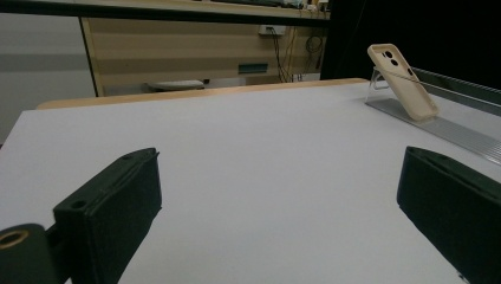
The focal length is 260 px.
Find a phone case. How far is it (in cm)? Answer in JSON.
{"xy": [403, 81], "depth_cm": 46.5}
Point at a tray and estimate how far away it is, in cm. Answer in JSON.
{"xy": [449, 126], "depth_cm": 44.0}
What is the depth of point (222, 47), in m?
1.527
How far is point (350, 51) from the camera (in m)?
1.509
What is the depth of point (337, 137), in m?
0.373
